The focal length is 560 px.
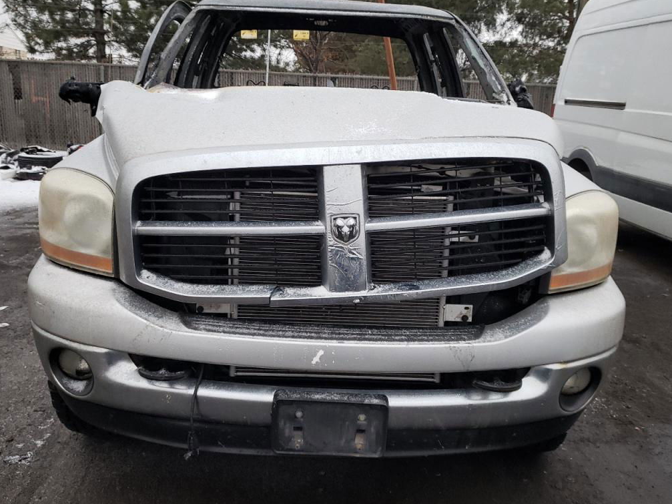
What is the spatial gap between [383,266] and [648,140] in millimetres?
4472

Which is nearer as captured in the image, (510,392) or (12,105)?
(510,392)

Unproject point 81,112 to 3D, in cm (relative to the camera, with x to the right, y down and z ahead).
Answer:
(-577, -316, 1251)

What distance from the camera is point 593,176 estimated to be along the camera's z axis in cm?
604

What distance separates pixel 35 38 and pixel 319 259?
17332 millimetres

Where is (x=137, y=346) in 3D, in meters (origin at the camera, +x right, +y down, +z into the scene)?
(-0.56, 0.27, 1.57)

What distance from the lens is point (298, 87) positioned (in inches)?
100

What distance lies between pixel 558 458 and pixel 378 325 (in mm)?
1234

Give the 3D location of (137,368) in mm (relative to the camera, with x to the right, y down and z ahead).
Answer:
(-581, 340, 1623)

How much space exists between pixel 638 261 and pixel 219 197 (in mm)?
5228

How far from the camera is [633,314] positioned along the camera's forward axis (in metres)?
4.27

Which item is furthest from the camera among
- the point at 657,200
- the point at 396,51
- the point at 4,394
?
the point at 396,51

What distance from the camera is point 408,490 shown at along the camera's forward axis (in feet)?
7.11

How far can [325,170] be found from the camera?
1.58m

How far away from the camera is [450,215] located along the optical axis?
1.68 meters

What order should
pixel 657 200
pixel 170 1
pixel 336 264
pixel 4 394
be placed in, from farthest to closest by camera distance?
pixel 170 1
pixel 657 200
pixel 4 394
pixel 336 264

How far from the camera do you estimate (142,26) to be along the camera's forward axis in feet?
50.4

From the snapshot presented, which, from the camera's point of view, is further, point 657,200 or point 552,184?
point 657,200

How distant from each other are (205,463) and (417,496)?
838 millimetres

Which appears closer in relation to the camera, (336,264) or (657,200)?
(336,264)

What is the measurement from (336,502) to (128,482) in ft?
2.58

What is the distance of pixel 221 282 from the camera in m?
1.73

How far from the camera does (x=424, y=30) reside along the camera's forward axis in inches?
136
